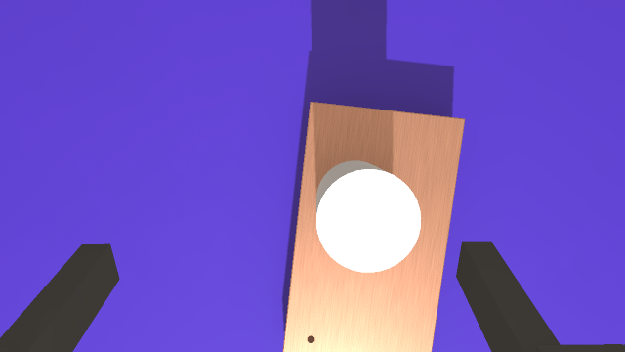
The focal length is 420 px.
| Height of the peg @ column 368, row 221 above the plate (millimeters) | 59 |
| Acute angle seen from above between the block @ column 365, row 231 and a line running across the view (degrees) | 84 |
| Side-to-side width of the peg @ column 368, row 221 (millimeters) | 39 |
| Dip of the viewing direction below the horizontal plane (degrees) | 85 |
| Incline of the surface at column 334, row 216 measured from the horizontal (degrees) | 0 |
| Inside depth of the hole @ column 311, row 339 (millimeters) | 8 |
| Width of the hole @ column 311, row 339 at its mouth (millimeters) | 4 |
